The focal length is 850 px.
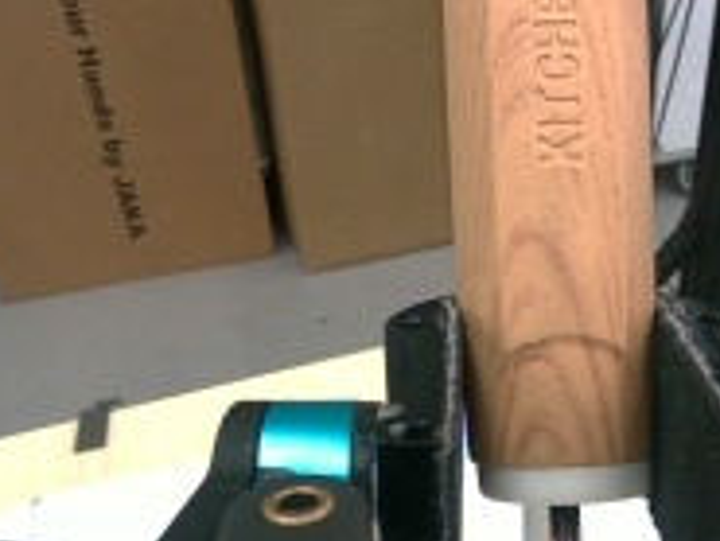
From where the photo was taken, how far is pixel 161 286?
2.028 m

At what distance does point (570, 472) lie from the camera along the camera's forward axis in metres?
0.094

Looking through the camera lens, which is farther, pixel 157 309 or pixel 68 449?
pixel 157 309

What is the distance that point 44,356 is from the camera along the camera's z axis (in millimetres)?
1836

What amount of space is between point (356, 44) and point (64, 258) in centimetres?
79.9

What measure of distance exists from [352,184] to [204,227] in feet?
1.167

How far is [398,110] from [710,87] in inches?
29.60

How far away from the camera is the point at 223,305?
193.2cm

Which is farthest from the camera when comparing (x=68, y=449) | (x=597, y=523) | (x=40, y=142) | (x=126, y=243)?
(x=126, y=243)

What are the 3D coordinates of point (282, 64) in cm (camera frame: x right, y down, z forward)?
(-14.8, -40.8, 175.8)

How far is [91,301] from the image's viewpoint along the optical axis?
2001 mm

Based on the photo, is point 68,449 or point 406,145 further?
point 406,145

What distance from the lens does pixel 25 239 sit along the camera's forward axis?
1.927m

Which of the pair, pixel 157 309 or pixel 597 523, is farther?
pixel 157 309

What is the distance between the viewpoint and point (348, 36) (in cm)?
176.4

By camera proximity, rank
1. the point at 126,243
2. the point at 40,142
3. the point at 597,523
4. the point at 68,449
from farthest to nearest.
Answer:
1. the point at 126,243
2. the point at 40,142
3. the point at 68,449
4. the point at 597,523

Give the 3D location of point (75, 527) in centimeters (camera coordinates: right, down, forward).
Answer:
(-16.8, 15.5, 52.0)

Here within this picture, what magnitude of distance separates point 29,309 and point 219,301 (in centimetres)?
42.7

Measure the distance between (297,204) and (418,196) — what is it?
0.280m

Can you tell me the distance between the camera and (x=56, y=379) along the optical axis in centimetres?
176.3

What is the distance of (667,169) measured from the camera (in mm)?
2219

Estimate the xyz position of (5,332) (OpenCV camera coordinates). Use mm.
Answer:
(-755, 140, 1924)

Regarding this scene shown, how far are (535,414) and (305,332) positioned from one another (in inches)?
68.23
